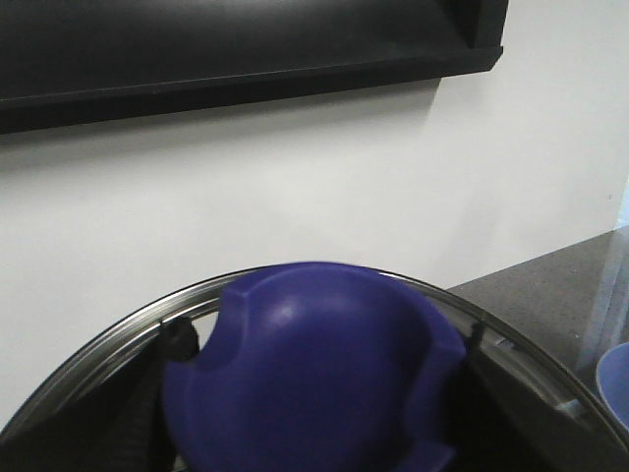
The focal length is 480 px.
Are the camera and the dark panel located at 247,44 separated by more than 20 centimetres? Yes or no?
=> Yes.
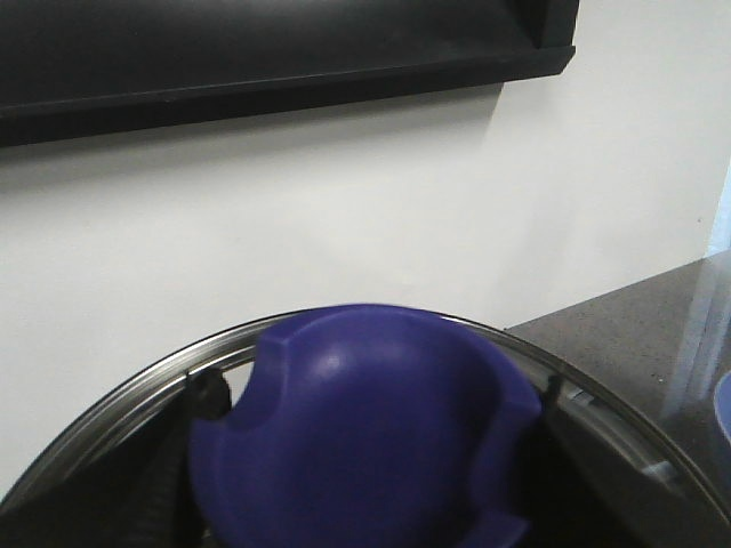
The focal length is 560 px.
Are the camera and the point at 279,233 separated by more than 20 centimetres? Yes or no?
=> Yes.
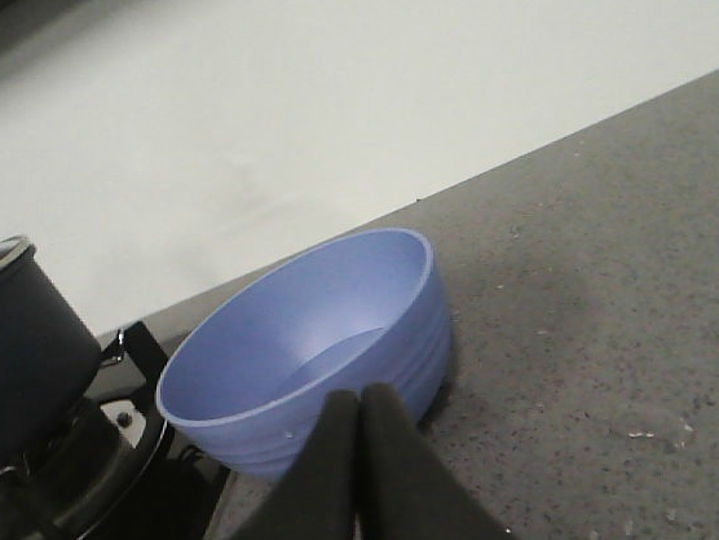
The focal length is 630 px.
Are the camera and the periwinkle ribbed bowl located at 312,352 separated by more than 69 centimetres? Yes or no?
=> No.
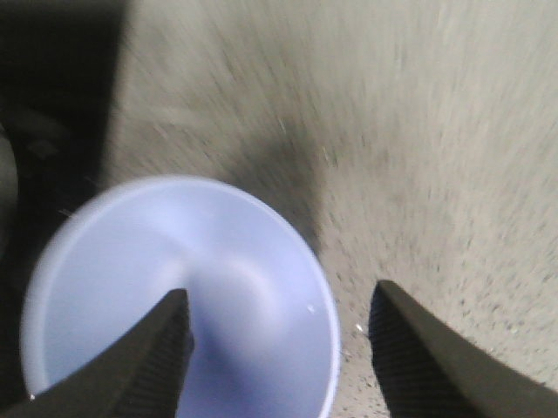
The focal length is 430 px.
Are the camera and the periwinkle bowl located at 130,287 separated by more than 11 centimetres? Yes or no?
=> Yes.
